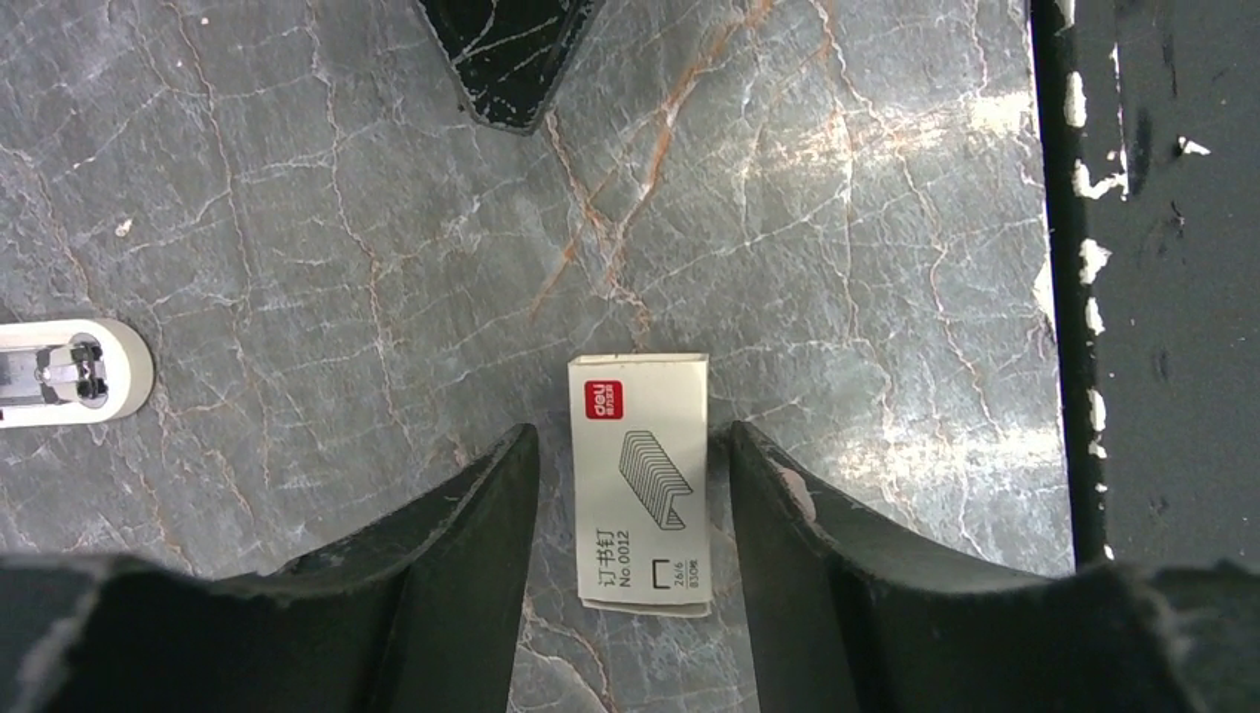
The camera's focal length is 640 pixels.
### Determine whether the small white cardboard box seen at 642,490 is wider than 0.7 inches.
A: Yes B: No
A

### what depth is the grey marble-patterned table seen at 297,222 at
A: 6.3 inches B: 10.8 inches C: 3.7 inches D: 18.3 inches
A

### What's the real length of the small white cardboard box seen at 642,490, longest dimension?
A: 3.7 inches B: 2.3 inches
B

